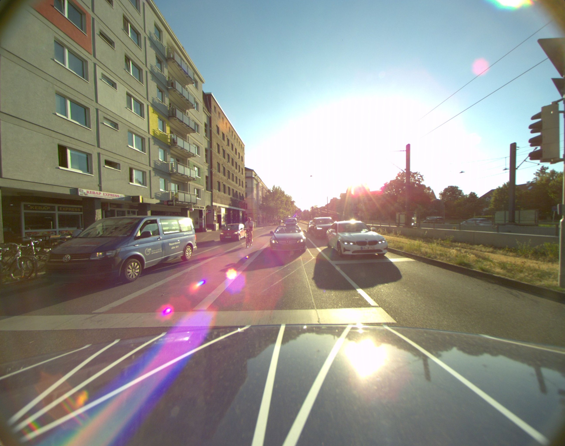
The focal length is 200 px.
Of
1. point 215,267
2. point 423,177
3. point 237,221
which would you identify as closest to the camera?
point 215,267

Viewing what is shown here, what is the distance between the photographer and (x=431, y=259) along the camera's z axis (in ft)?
22.8

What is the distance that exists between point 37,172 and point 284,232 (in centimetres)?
1271

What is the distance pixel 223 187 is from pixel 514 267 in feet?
115

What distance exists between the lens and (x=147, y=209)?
16979 mm

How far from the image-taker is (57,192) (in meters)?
10.4

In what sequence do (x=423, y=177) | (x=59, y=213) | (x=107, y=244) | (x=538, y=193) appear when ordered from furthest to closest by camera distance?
(x=423, y=177)
(x=538, y=193)
(x=59, y=213)
(x=107, y=244)

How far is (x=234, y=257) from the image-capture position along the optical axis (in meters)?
9.50

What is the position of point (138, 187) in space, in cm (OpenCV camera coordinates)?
(-1153, -298, 1583)

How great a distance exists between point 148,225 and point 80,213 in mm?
13784

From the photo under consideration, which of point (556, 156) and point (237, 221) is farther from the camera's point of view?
point (237, 221)

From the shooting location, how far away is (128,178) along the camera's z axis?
14824 mm

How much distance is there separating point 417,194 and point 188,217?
71922 millimetres

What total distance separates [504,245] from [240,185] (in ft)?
143

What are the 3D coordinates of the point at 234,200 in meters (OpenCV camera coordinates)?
(-10.14, -5.05, 41.11)

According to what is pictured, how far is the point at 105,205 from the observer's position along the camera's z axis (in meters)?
15.3

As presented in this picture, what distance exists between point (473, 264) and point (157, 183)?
2154cm

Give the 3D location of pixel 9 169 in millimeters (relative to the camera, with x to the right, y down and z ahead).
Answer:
(-12011, -2443, 8706)

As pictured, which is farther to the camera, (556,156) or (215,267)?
(215,267)

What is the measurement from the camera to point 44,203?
11900 millimetres

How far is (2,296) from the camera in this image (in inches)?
192

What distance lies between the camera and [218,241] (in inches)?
708

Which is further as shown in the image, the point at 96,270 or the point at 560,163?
the point at 96,270
